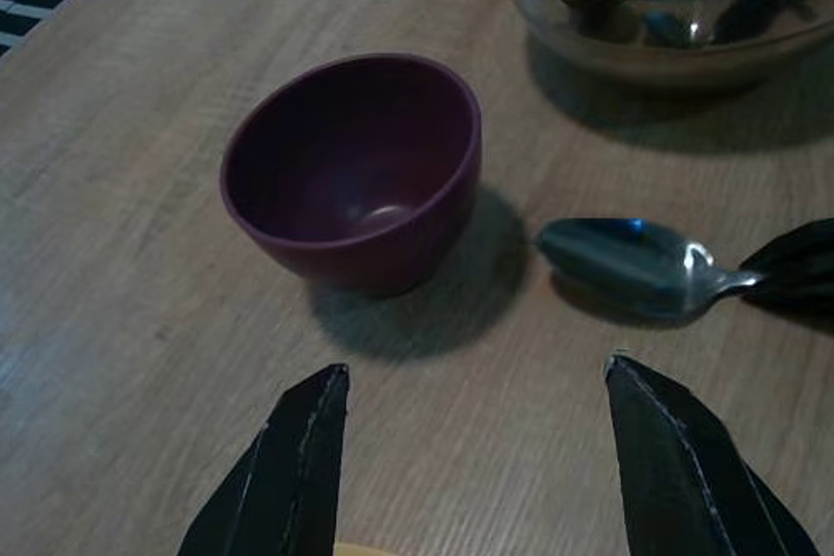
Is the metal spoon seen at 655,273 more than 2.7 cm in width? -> yes
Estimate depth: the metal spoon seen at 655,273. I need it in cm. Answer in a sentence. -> The range from the camera to the metal spoon seen at 655,273 is 26.2 cm.
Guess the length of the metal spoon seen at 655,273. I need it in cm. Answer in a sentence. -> The physical length of the metal spoon seen at 655,273 comes to roughly 7.0 cm.
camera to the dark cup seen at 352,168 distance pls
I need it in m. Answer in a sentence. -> Along the camera's viewing axis, the dark cup seen at 352,168 is 0.308 m out.
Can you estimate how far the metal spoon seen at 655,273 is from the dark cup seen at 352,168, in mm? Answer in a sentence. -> The real-world distance between the dark cup seen at 352,168 and the metal spoon seen at 655,273 is approximately 139 mm.
